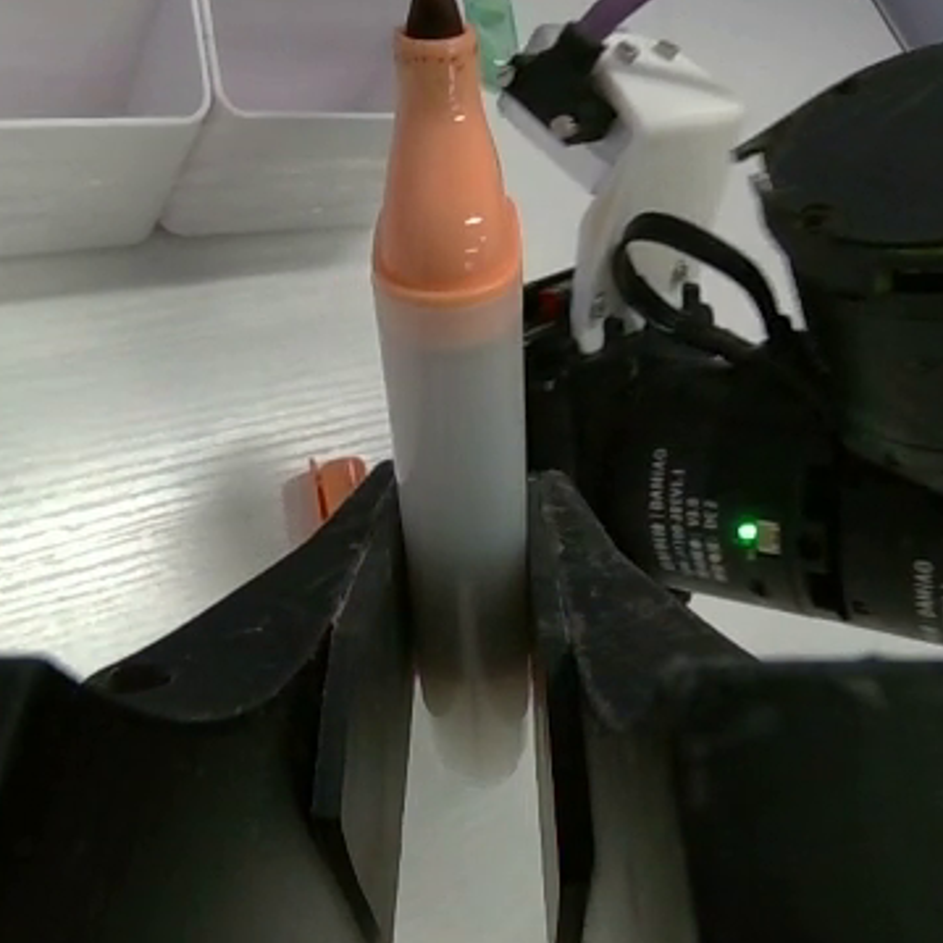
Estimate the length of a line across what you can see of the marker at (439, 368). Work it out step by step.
Real span: about 1.3 cm
Endpoints: (383, 370), (520, 367)
Span in the image = sqrt((520 - 383)^2 + (370 - 367)^2) = 137 px
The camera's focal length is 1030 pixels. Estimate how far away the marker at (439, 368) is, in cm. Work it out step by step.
Depth = focal length * real span / span in the image = 1030 * 1.3 / 137 = 9.8 cm
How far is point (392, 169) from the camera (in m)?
0.092
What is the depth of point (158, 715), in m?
0.039
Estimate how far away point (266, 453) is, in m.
0.336
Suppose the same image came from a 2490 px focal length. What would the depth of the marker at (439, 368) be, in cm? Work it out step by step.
Depth = focal length * real span / span in the image = 2490 * 1.3 / 137 = 23.6 cm
